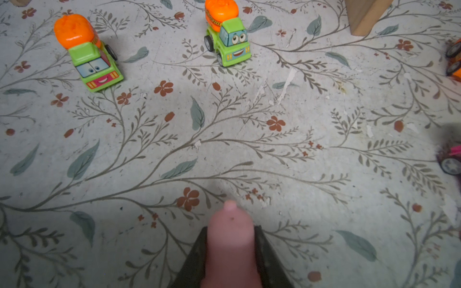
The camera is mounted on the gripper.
width of the orange vehicle at [93, 57] (millimeters)? Leave out the unit. 28
Quick one: depth of the boxy green car at [228, 42] (millimeters)? Leave out the unit. 135
How far away does the orange vehicle at [93, 57] sit from the point where this was shot (millimeters)? Leave out the unit. 127
